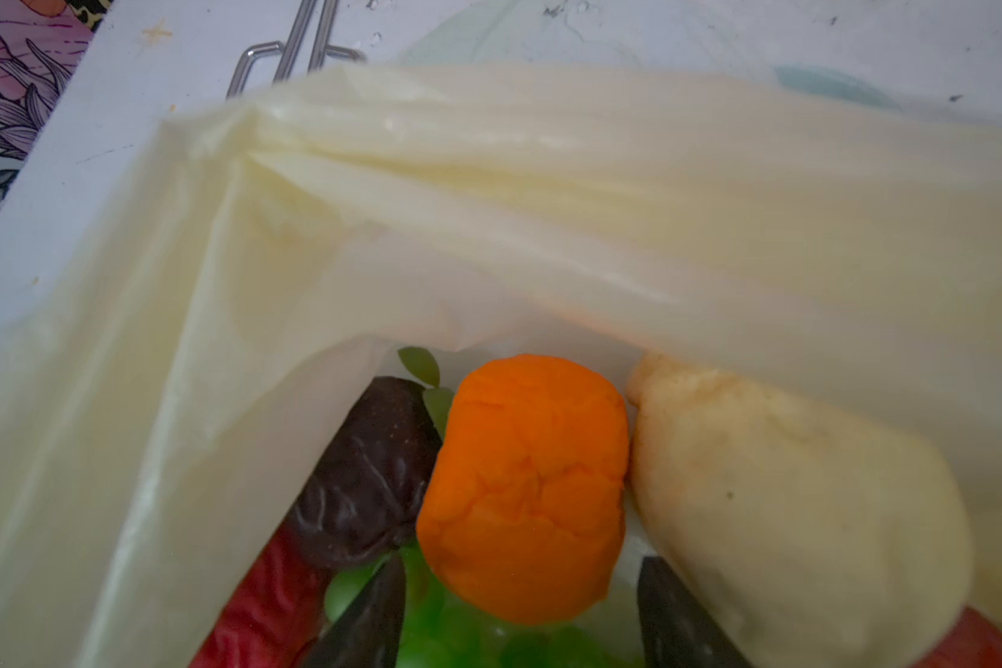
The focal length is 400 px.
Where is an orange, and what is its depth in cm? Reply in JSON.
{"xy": [519, 520], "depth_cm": 9.1}
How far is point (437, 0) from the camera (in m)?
0.20
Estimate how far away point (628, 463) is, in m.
0.11
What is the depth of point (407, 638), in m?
0.11
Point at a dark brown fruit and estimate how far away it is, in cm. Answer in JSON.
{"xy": [359, 502], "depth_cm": 11.1}
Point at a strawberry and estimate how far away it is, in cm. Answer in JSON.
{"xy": [263, 635], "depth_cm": 11.3}
